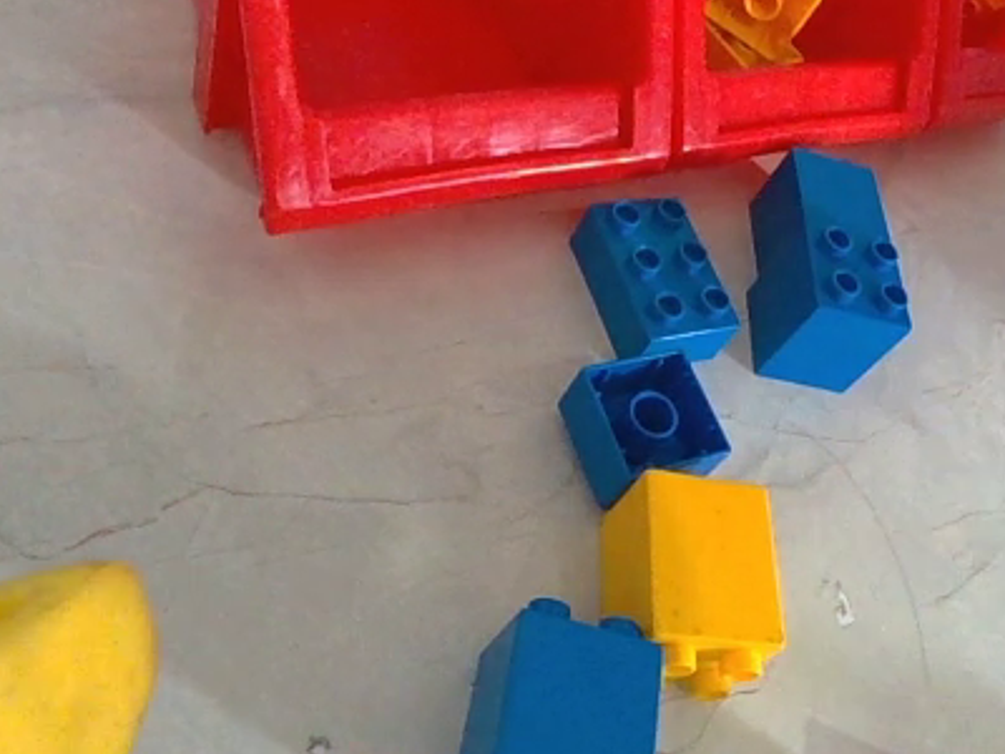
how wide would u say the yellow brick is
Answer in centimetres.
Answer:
4.3 centimetres
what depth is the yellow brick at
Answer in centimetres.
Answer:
21.7 centimetres
